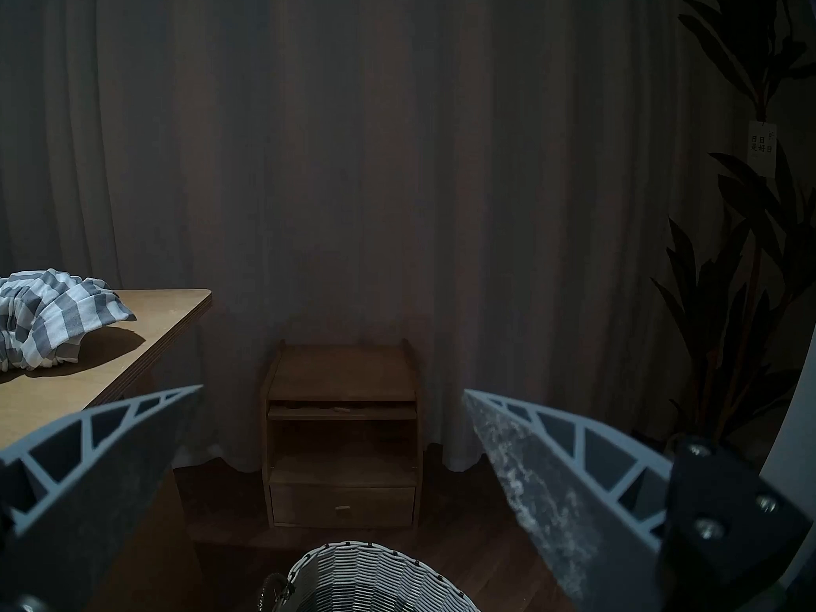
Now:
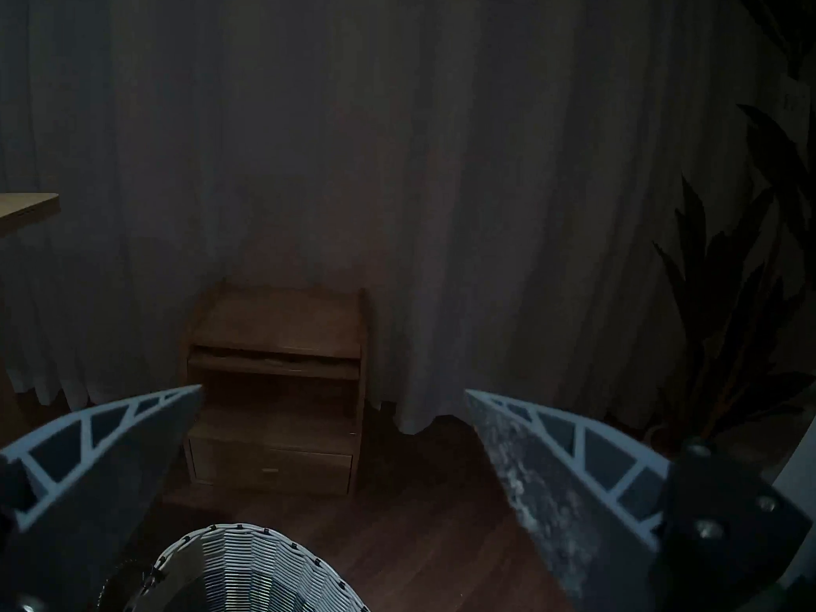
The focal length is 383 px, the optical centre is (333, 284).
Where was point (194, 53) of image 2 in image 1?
[256, 156]
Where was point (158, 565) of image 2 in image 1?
[290, 579]
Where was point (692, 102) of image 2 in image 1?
[673, 153]
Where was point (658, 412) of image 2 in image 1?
[680, 425]
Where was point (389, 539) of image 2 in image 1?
[454, 561]
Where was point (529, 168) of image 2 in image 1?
[540, 227]
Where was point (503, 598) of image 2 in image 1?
[560, 599]
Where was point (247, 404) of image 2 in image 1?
[315, 451]
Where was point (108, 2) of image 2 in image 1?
[178, 114]
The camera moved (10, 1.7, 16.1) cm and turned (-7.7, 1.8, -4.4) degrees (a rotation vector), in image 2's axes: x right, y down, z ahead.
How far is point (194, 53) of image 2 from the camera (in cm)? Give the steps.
Match in image 1: (256, 156)
Lens distortion: too large to triangulate
Depth by eye: about 78.5 cm
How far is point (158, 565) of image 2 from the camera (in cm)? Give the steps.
Match in image 1: (290, 579)
Lens distortion: too large to triangulate
Depth by eye: about 41.3 cm
